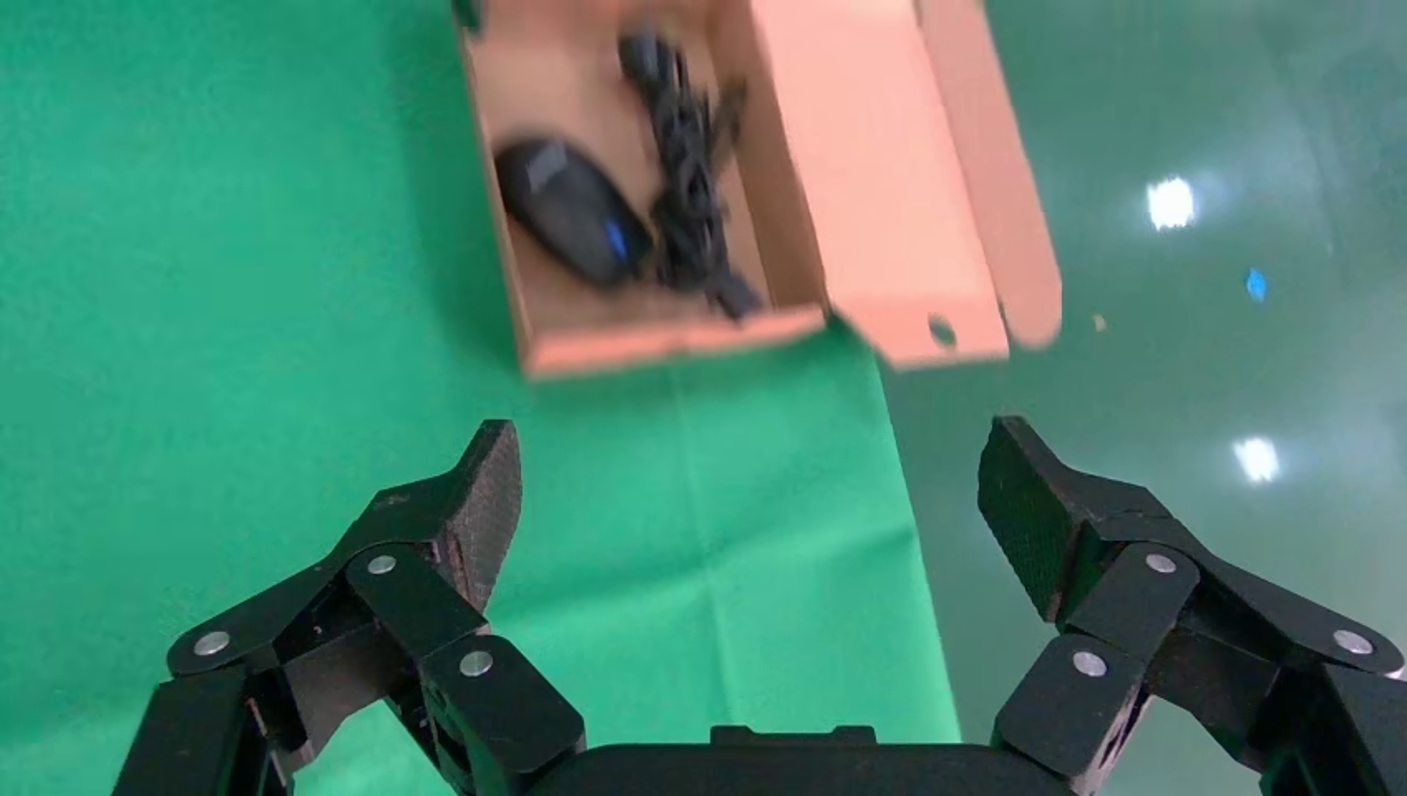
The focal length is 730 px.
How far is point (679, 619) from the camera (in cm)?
42.3
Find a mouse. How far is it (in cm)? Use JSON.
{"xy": [564, 199], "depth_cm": 41.5}
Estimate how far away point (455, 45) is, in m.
0.431
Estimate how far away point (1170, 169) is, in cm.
70.0
